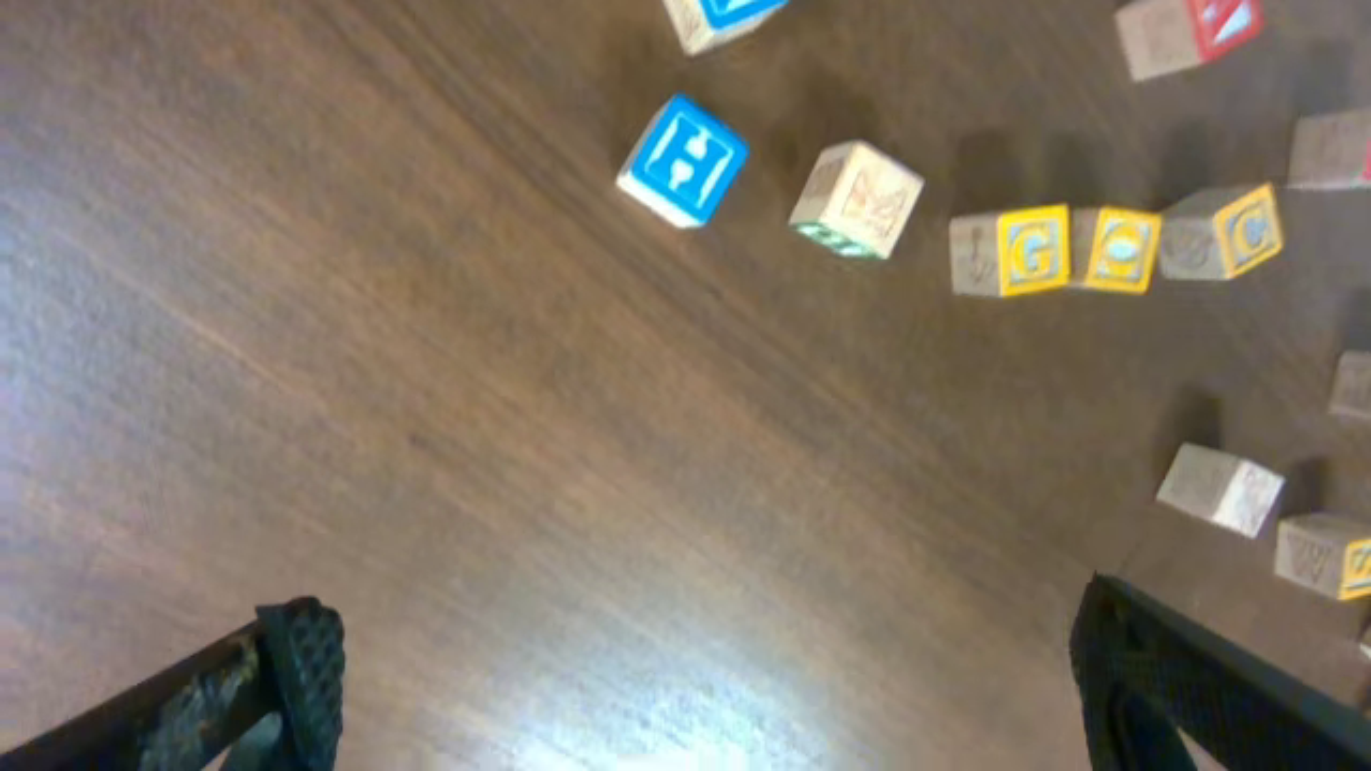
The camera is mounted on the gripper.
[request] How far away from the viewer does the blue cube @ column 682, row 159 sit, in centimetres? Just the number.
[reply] 22.2
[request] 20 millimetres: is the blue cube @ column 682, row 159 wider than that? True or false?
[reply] True.
